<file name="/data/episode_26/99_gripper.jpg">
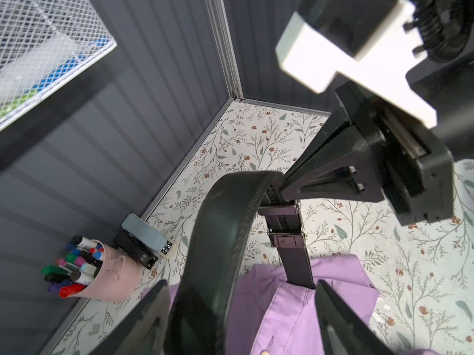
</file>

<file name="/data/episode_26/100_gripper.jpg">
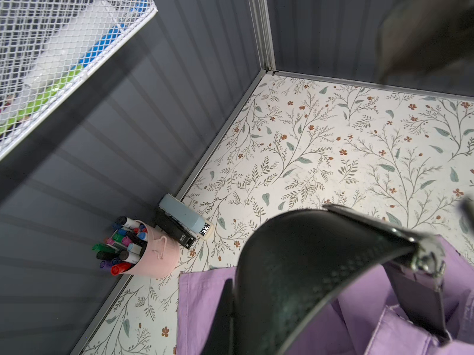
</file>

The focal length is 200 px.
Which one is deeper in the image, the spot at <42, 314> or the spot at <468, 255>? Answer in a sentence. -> Of the spot at <468, 255> and the spot at <42, 314>, the one sitting further away is the spot at <42, 314>.
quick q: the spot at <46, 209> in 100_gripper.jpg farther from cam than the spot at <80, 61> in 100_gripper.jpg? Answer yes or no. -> Yes
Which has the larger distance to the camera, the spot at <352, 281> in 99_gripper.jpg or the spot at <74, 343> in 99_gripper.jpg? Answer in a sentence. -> For the spot at <352, 281> in 99_gripper.jpg versus the spot at <74, 343> in 99_gripper.jpg, the deeper object is the spot at <74, 343> in 99_gripper.jpg.
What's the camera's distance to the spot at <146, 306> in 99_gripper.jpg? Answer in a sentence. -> Looking through the camera, the spot at <146, 306> in 99_gripper.jpg is about 76 millimetres away.
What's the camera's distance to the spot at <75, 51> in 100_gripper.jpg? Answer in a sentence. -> Along the camera's viewing axis, the spot at <75, 51> in 100_gripper.jpg is 222 millimetres out.
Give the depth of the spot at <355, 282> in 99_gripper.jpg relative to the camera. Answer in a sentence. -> The camera depth at the spot at <355, 282> in 99_gripper.jpg is 347 millimetres.
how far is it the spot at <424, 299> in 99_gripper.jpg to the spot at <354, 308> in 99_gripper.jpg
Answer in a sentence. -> In the real scene, the spot at <424, 299> in 99_gripper.jpg and the spot at <354, 308> in 99_gripper.jpg are separated by 130 millimetres, point to point.
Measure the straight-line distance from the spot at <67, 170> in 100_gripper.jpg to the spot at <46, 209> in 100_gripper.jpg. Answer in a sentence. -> Taking depth into account, the spot at <67, 170> in 100_gripper.jpg and the spot at <46, 209> in 100_gripper.jpg are 67 millimetres apart.
